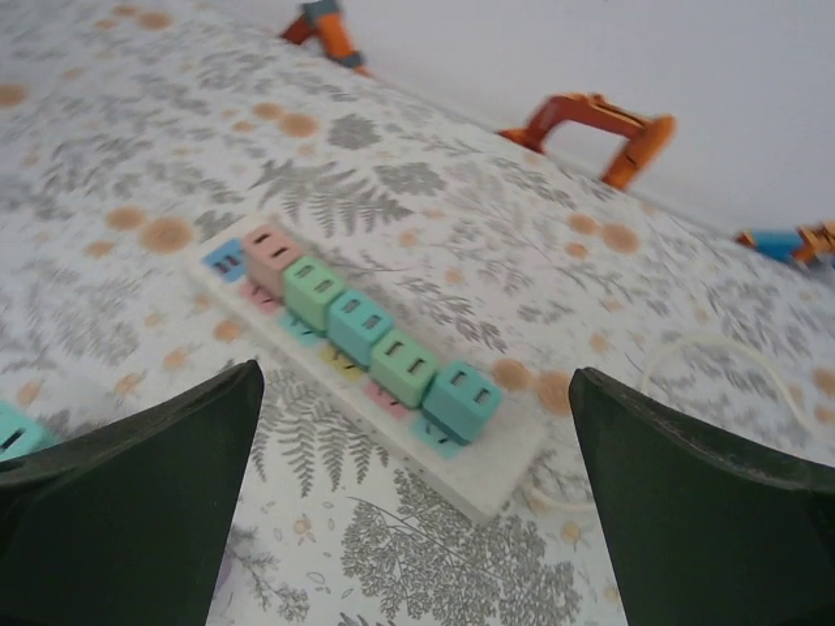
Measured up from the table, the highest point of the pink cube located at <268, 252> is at 7.6 cm.
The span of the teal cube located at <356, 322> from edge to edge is 3.9 cm.
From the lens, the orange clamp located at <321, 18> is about 63.5 cm away.
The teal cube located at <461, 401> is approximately 4.0 cm in width.
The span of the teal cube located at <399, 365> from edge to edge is 4.1 cm.
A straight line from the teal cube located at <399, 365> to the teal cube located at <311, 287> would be 8.2 cm long.
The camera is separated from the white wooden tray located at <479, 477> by 33.2 cm.
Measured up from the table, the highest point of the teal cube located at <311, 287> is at 7.6 cm.
